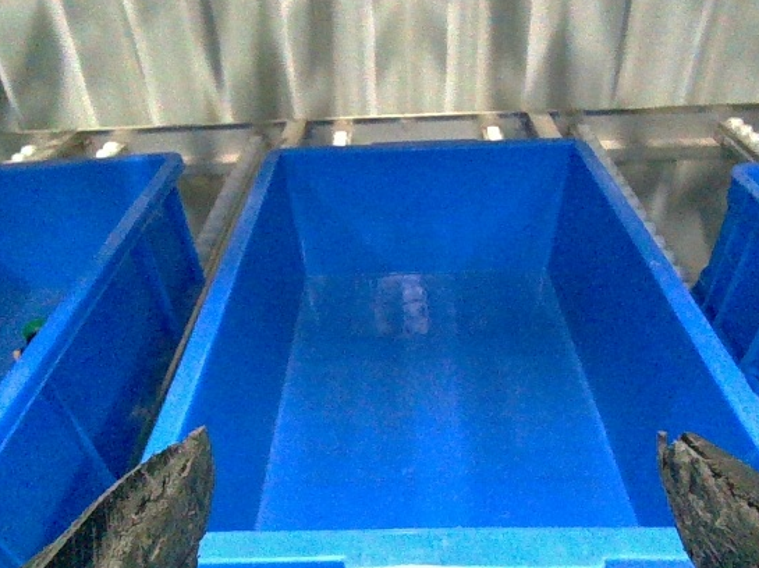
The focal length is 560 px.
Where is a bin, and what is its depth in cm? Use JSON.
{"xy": [447, 345], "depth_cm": 62.4}
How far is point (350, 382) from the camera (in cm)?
58.8
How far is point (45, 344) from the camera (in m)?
0.378
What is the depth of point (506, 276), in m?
0.722
